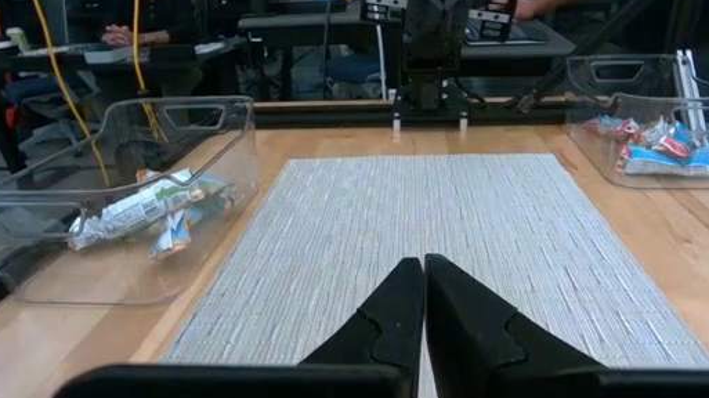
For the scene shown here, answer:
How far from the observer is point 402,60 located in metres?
0.687

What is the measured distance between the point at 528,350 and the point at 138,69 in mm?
1933

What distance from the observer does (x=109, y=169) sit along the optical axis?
1.589 feet

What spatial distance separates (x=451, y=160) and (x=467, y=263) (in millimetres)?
240

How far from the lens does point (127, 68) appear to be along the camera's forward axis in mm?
1763

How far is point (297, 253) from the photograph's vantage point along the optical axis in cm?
41.2

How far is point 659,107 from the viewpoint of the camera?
0.456m

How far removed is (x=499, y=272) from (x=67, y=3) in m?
2.455

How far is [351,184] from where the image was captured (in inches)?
21.30

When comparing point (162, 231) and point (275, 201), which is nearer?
point (162, 231)

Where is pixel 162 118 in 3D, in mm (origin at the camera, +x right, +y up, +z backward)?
(-225, 95, -538)

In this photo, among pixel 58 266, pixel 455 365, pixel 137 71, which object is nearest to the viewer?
pixel 455 365

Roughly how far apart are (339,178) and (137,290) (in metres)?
0.263

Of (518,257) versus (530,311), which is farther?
(518,257)

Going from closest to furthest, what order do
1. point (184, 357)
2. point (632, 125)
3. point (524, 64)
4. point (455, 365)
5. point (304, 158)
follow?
point (455, 365) < point (184, 357) < point (632, 125) < point (304, 158) < point (524, 64)

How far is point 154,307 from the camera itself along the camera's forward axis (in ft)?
1.178

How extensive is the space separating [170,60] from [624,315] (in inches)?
69.68

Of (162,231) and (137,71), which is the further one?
(137,71)

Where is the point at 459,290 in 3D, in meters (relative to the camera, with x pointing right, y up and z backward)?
(0.020, -0.017, -0.083)

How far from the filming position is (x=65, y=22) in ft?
6.978

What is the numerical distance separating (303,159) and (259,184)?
0.087 meters

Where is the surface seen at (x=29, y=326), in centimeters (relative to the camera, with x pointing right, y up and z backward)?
(-24.3, -9.6, -34.8)

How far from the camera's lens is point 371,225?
17.60 inches
